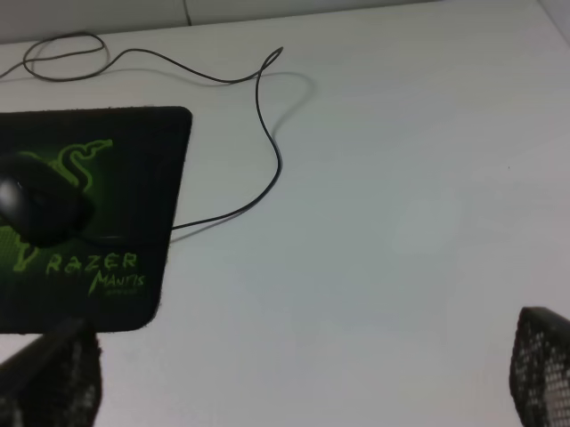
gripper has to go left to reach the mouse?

yes

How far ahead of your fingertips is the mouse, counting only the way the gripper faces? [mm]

Estimated 318 millimetres.

